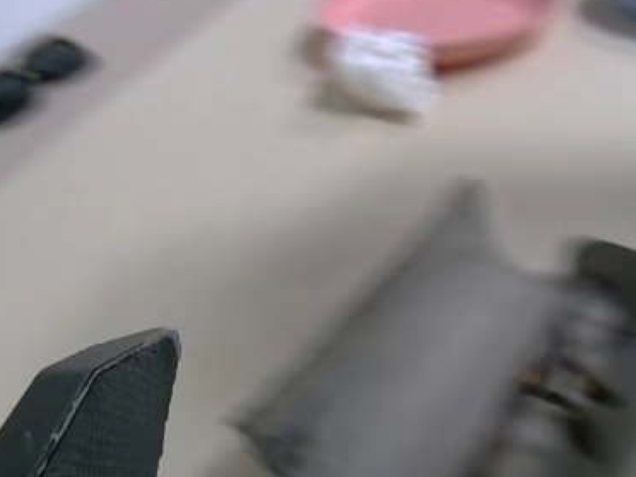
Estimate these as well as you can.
- Give me the depth of pixel 383,100. In cm, please. Format: JSON
- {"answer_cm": 43.5}
- Compared with pixel 496,423, is the crumpled white wad at 380,62 closer to the camera? Format: JSON
- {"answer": false}
- Check which of pixel 493,366 and pixel 91,394 is farther from the camera. Format: JSON
- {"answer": "pixel 493,366"}
